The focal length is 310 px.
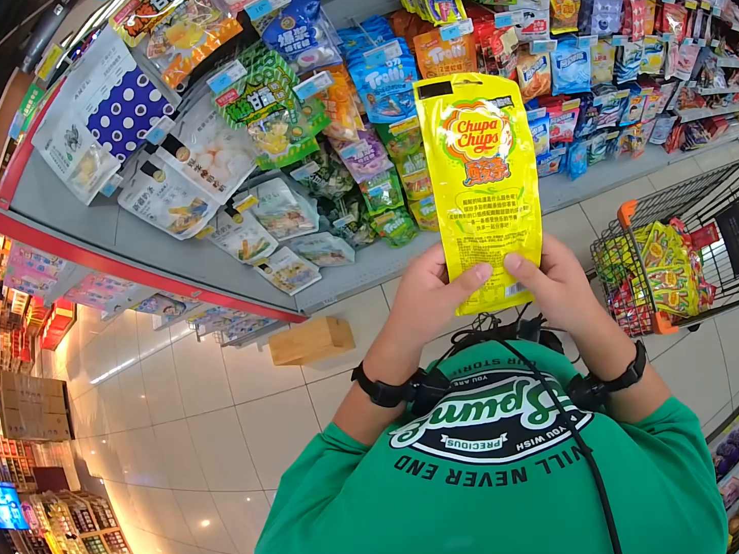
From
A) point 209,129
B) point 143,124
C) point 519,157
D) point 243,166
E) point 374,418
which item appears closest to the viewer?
point 519,157

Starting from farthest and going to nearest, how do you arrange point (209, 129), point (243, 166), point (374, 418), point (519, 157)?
1. point (243, 166)
2. point (209, 129)
3. point (374, 418)
4. point (519, 157)

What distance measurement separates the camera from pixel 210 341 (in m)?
1.894

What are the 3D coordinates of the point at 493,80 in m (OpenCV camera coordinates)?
(0.110, -0.183, 0.231)

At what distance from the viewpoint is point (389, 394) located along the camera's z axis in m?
0.355

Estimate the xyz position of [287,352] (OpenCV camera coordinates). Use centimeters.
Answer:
(-39.3, 35.6, 141.7)

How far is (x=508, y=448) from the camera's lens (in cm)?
23.4

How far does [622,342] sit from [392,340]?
0.865ft

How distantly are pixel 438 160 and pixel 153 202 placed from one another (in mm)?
846

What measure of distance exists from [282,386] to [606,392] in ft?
5.576

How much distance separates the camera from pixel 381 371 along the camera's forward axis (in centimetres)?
34.3

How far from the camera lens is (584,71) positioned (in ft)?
2.169

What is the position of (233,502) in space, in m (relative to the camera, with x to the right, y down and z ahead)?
(-1.052, 1.643, 1.698)

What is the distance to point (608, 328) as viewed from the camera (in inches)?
10.21

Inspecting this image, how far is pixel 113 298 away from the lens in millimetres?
876

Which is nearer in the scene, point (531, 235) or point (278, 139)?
point (531, 235)

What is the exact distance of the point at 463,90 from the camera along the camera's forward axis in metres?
0.237

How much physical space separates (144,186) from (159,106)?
310 millimetres

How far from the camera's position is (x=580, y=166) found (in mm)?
1138

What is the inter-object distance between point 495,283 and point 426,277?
0.070 metres

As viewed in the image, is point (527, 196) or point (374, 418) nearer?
point (527, 196)

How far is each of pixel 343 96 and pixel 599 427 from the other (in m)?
0.821

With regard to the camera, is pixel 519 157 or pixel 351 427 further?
pixel 351 427
